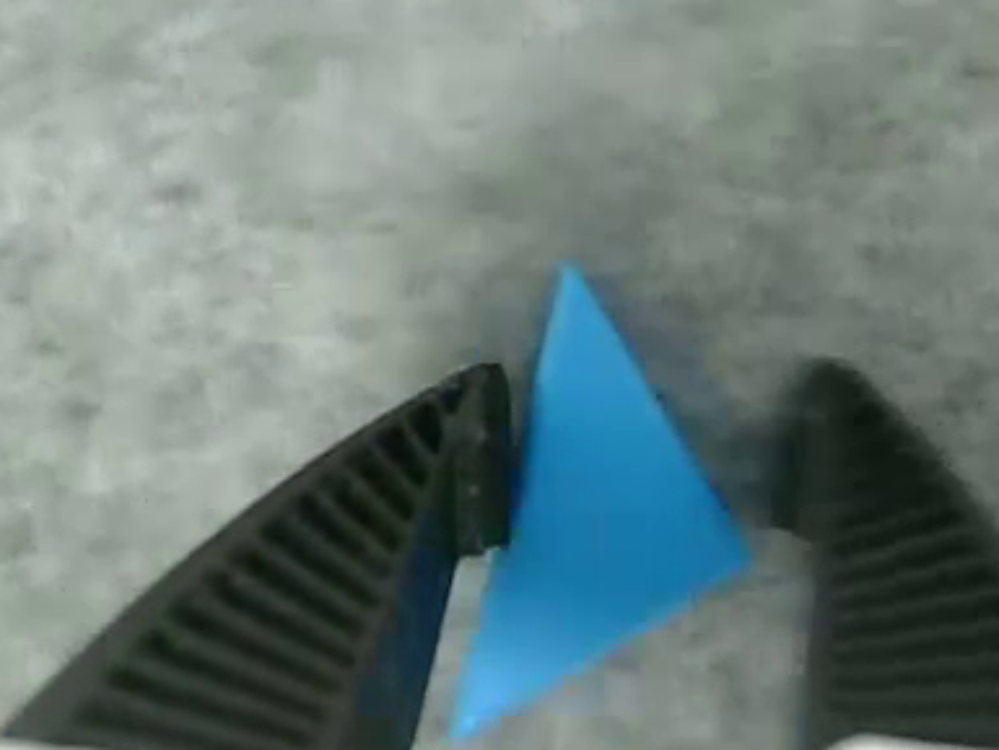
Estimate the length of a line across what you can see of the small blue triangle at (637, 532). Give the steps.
True size ≈ 2.3 cm
Edge pixels: (516, 503), (746, 559)
Size in the image = √((746 - 516)² + (559 - 503)²) = 237 px
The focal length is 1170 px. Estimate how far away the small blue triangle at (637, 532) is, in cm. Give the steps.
Distance = focal length · true size / size in the image = 1170 · 2.3 / 237 = 11.4 cm
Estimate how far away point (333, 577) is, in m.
0.095
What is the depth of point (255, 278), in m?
0.125
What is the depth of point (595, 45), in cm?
12.3
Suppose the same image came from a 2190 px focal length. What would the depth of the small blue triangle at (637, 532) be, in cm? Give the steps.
Distance = focal length · true size / size in the image = 2190 · 2.3 / 237 = 21.3 cm
